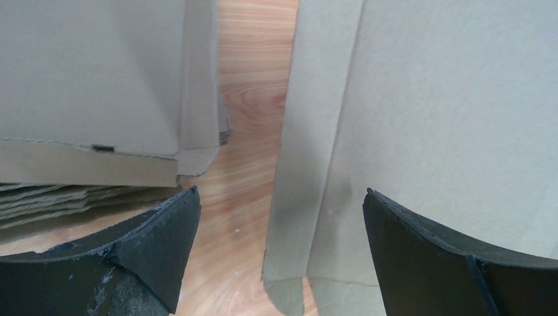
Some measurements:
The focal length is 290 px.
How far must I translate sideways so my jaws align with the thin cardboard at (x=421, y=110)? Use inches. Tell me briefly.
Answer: Close to 2.8 inches to the right.
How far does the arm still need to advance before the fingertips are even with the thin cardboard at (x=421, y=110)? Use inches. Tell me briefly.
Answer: Around 1.2 inches to go.
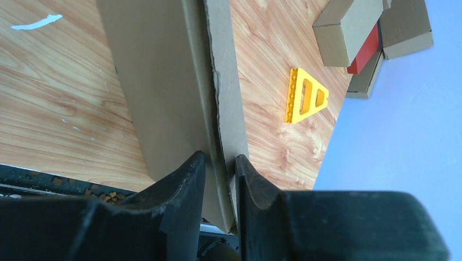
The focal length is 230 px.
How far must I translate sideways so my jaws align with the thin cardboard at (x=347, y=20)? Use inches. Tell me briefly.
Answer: Close to 8.3 inches to the right.
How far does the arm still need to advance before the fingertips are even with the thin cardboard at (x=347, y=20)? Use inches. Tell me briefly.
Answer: Around 12.7 inches to go.
